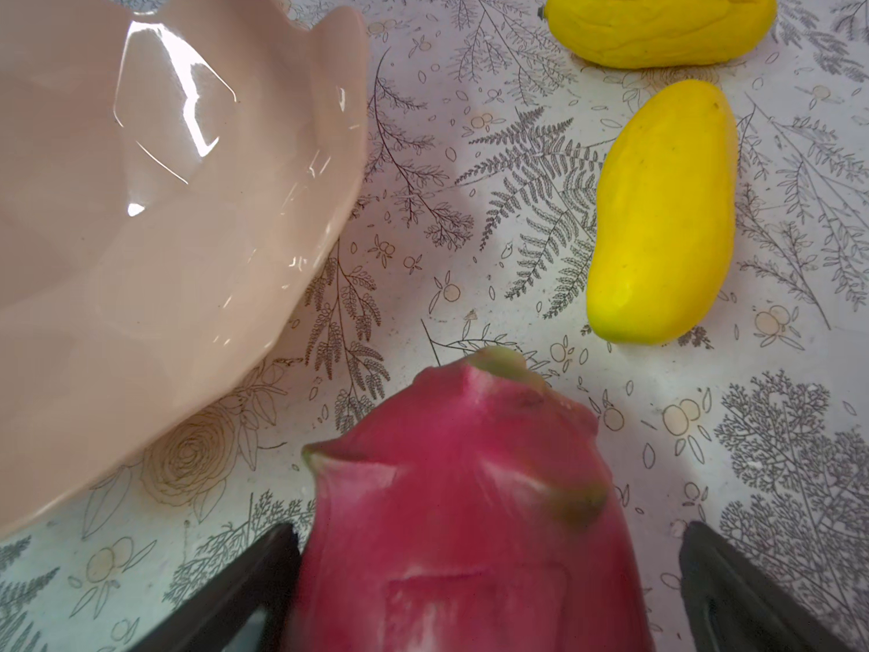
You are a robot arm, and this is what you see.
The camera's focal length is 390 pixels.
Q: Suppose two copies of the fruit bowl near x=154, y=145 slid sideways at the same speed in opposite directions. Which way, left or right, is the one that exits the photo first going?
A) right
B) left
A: B)
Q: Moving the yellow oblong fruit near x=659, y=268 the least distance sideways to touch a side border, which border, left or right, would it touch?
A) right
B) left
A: A)
